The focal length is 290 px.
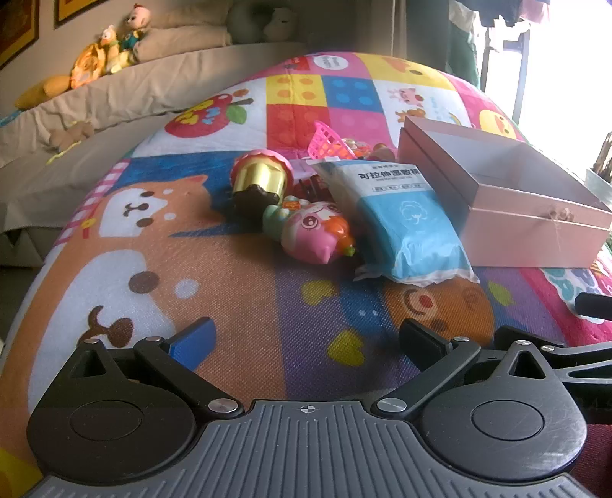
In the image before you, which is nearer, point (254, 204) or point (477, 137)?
point (254, 204)

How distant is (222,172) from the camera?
32.5 cm

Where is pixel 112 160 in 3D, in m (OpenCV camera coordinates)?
(-0.566, -0.268, 0.661)

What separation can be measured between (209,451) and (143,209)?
265 mm

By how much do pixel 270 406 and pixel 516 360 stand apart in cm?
8.0

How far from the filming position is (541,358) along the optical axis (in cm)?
6.8

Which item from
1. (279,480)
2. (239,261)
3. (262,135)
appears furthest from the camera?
(262,135)

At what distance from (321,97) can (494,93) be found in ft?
10.185

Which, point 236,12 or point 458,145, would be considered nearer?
point 458,145

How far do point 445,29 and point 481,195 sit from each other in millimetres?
1220

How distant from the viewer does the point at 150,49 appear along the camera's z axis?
35.29 inches

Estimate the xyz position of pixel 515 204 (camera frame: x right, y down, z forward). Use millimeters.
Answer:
(147, -34, 160)

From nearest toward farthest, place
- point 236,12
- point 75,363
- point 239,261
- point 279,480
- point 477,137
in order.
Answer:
point 279,480 < point 75,363 < point 239,261 < point 477,137 < point 236,12

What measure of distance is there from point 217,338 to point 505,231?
0.208 metres

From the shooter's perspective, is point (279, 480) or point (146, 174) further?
point (146, 174)

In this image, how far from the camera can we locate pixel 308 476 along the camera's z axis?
40mm

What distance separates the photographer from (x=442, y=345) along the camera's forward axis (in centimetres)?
9.6

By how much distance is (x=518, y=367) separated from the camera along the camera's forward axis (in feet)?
0.246

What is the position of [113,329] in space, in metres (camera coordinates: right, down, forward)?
(-0.119, 0.047, 0.142)

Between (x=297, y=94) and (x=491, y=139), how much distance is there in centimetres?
31.2

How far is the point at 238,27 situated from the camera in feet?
3.028

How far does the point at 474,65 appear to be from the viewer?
3.559 ft

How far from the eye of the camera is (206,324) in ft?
0.429
